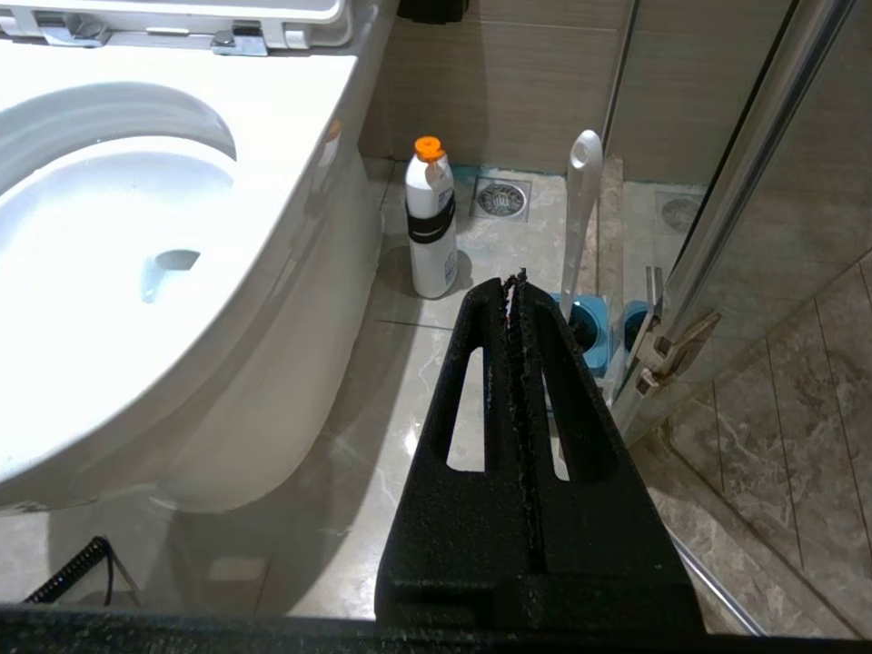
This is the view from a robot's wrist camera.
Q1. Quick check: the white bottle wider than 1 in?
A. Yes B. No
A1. A.

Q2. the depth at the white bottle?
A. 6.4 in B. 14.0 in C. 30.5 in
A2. C.

